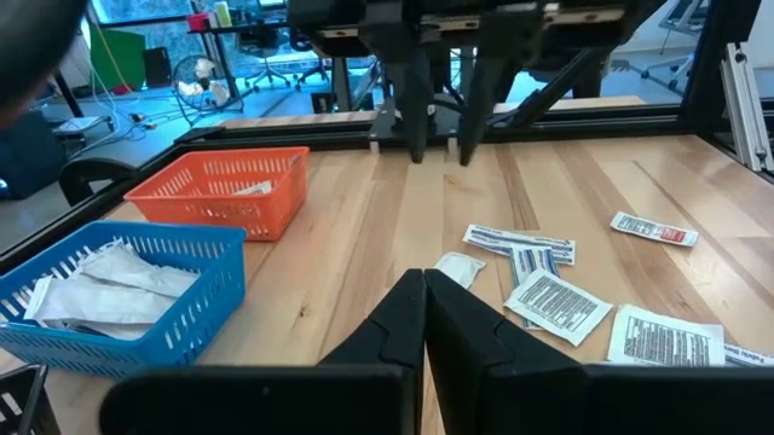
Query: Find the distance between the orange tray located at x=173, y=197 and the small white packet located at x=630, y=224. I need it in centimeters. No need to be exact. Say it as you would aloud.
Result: forty-two centimetres
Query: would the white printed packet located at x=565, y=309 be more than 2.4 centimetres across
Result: yes
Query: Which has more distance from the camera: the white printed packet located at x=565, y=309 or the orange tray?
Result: the orange tray
